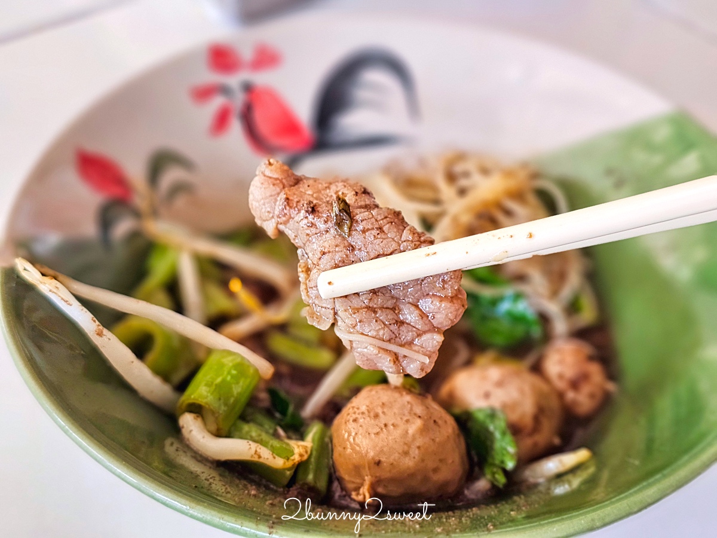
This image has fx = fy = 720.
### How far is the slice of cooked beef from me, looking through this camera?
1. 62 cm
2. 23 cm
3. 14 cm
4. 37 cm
3. 14 cm

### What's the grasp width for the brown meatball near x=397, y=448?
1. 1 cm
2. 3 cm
2. 3 cm

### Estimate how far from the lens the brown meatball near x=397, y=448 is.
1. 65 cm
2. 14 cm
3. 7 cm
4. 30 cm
2. 14 cm

